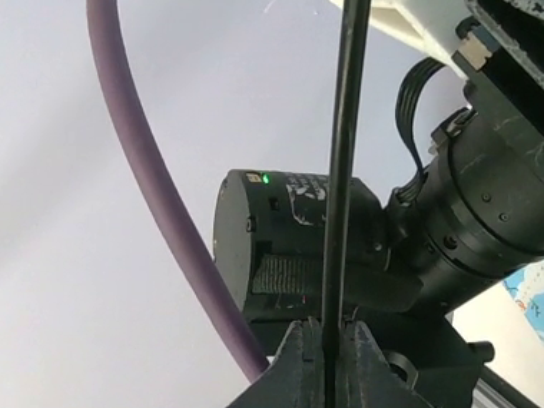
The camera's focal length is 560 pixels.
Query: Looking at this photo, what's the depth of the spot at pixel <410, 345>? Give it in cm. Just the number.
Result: 22.3
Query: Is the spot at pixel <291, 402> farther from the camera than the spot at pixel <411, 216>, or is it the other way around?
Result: spot at pixel <411, 216>
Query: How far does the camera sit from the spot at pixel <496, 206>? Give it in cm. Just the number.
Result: 18.5
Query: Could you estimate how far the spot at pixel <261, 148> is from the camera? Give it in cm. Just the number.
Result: 60.8
